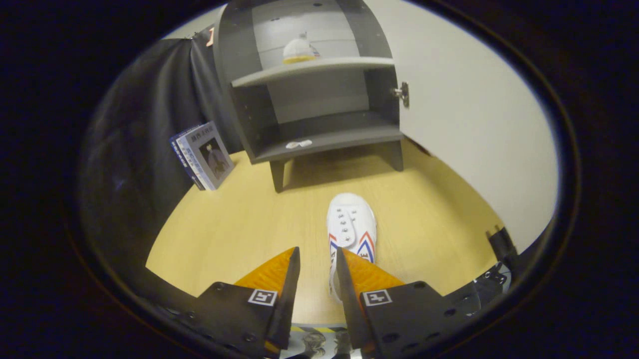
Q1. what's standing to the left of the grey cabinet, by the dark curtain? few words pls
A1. books standing upright

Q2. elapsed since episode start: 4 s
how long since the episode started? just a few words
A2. 4 s

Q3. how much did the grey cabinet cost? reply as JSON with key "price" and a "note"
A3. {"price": null, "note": "can't tell the price from a photo"}

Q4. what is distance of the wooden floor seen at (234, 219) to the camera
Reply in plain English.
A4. Maybe 37.0 cm.

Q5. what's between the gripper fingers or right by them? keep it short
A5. a white shoe with red and blue markings

